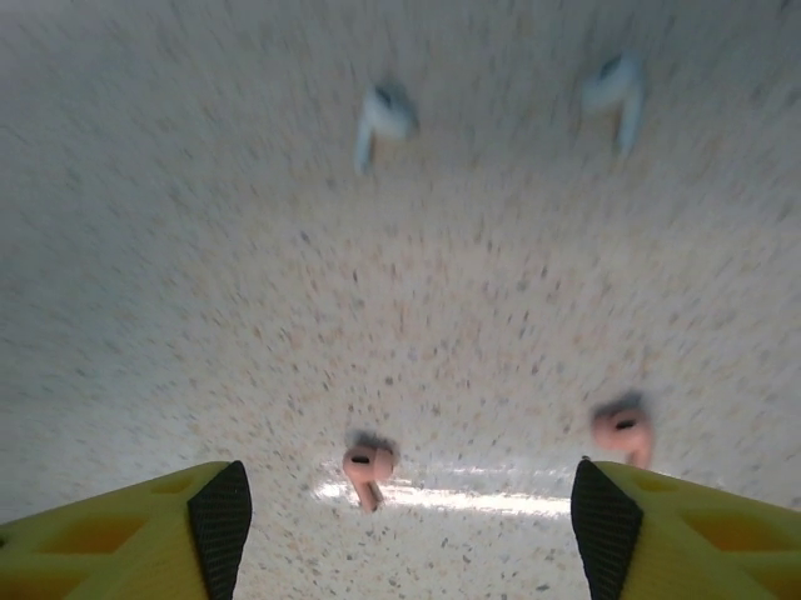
Input: If the gripper visits the white earbud near column 616, row 88 and then comes home, is the homeward part of the trip rightward as seen from the wrist camera?
Output: No
Input: To drag the pink earbud near column 623, row 430 away from the centre of the photo, which way should it be pulled, left or right?
Output: Right
Input: If the photo is cropped starting at the upper edge, would the white earbud near column 616, row 88 be removed before the pink earbud near column 623, row 430?
Output: Yes
